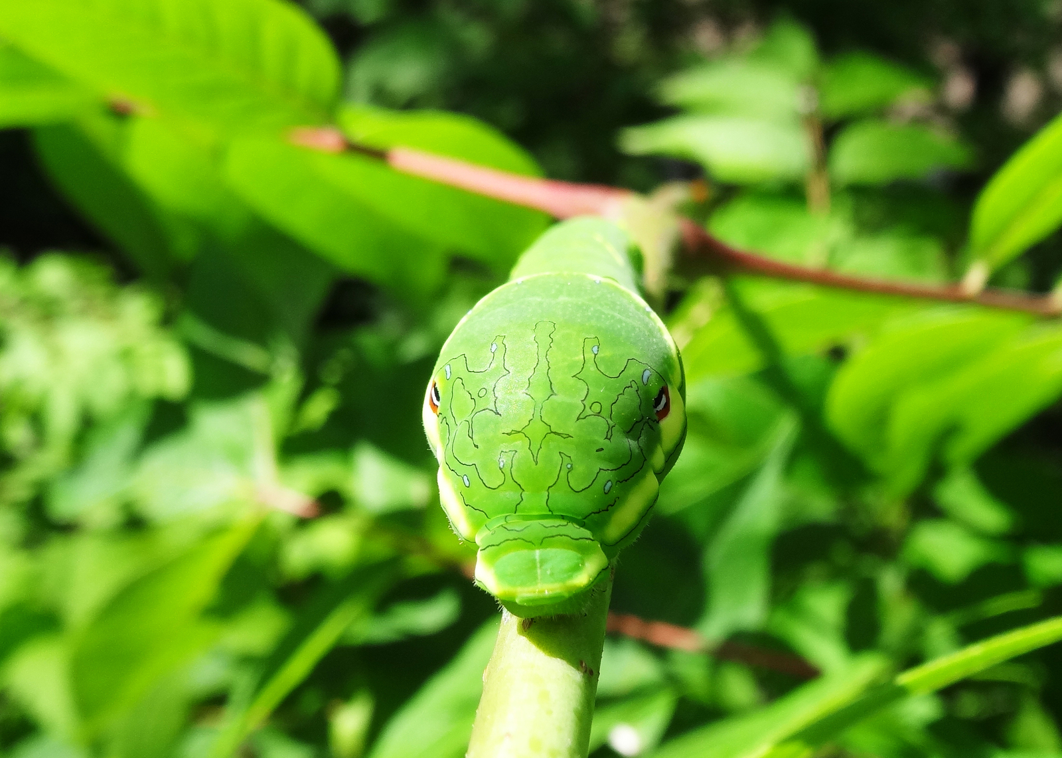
Would you mind estimating how wide the reddish-brown branch at x=512, y=186 is (cm)?
0.2 cm
Work out how far the reddish-brown branch at x=512, y=186 is from the camera's viewpoint.
A) 9.7 cm
B) 6.3 cm
C) 4.1 cm
D) 2.7 cm
A) 9.7 cm
From the camera, how far is the green leaf at x=376, y=214?
A) 33.6 cm
B) 19.9 cm
C) 11.8 cm
C) 11.8 cm
